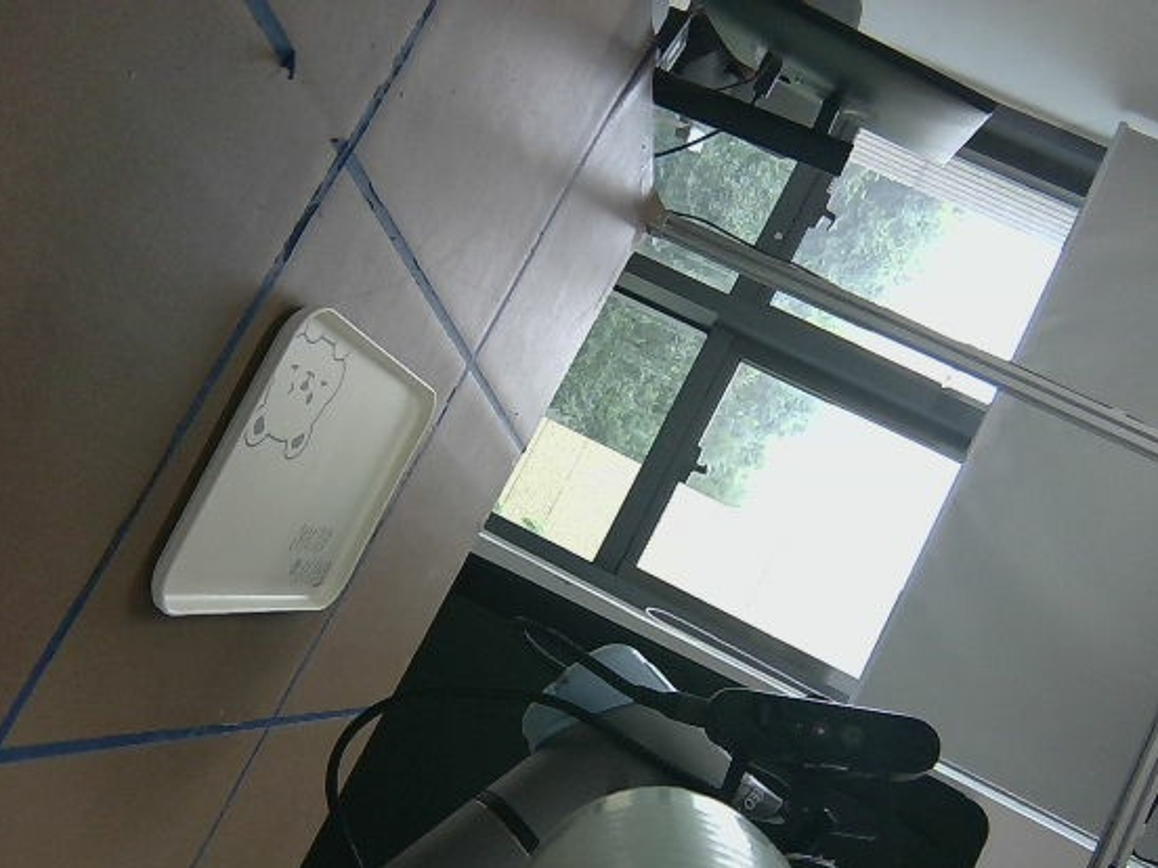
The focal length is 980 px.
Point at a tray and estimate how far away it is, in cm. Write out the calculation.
Pixel: (275, 497)
Edge pixels: (231, 611), (372, 345)
Size in pixels = √((372 − 231)² + (611 − 345)²) = 301 px
Real size ≈ 23.5 cm
Depth = focal length × real size ÷ size in pixels = 980 × 23.5 ÷ 301 = 76.5 cm
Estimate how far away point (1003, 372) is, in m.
1.657
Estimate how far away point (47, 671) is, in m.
0.574
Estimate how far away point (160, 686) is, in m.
0.727
